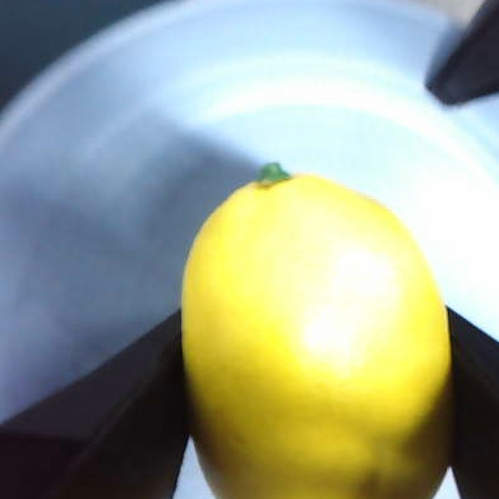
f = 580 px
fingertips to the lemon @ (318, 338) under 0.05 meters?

yes

